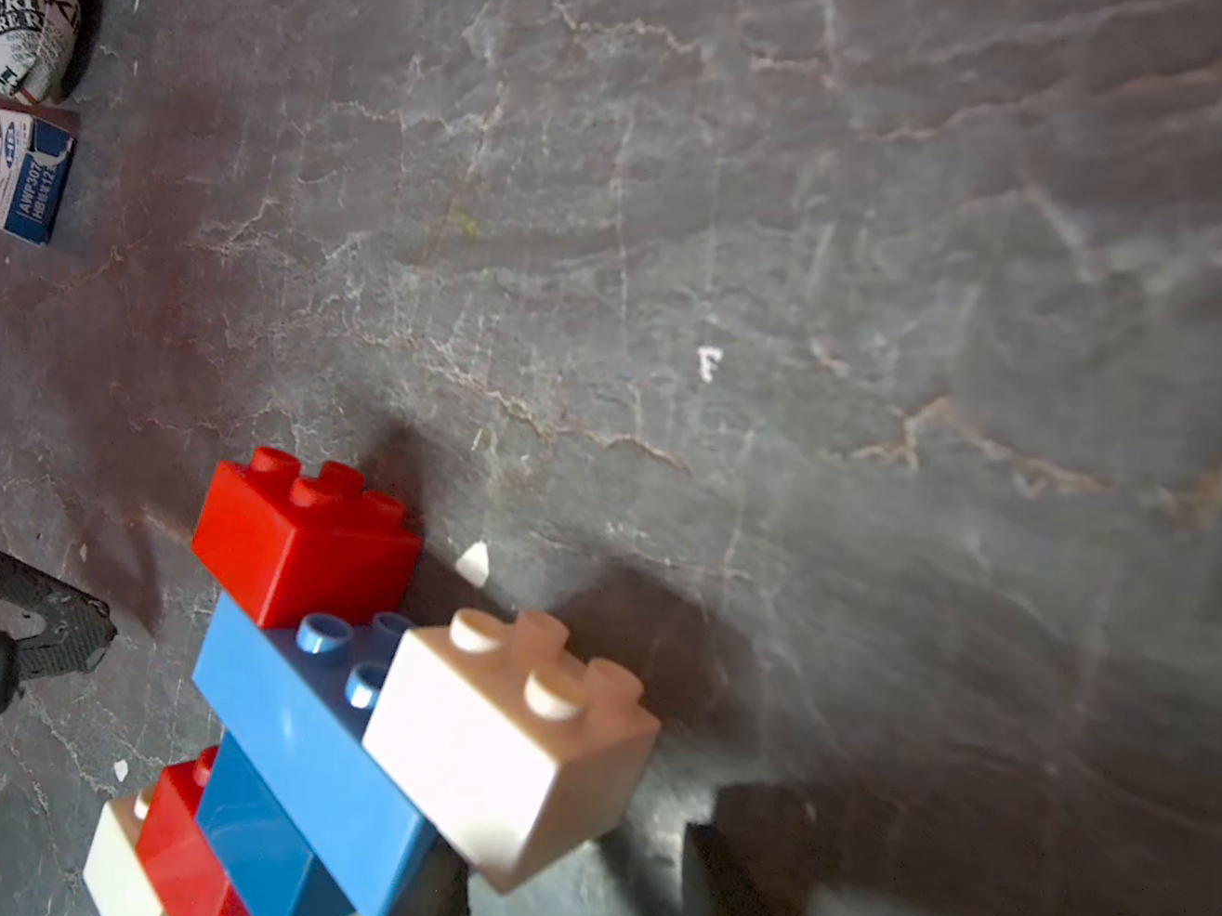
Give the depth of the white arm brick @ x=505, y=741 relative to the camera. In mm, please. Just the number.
81

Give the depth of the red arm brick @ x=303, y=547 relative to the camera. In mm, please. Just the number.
113

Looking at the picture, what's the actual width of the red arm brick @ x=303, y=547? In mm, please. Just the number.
43

